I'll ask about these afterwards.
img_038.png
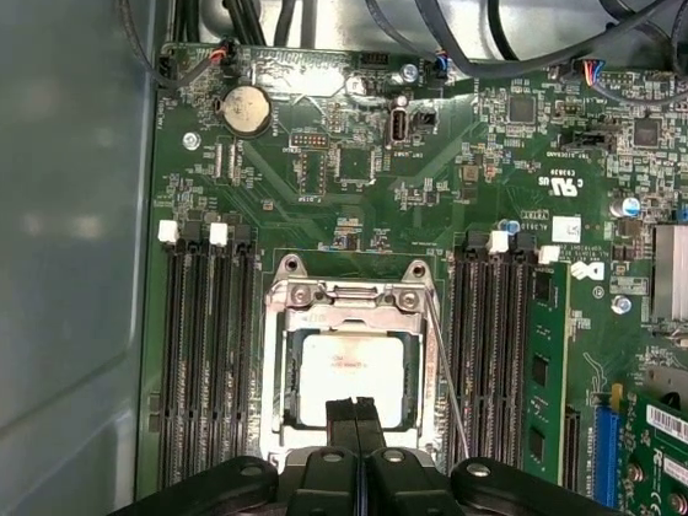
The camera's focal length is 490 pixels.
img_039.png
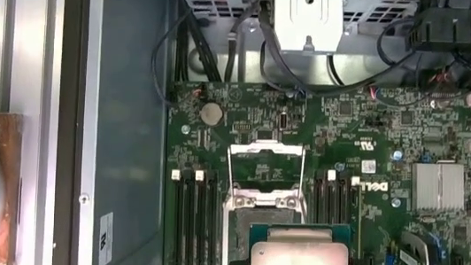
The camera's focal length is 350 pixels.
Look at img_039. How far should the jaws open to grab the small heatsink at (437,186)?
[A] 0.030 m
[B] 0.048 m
B
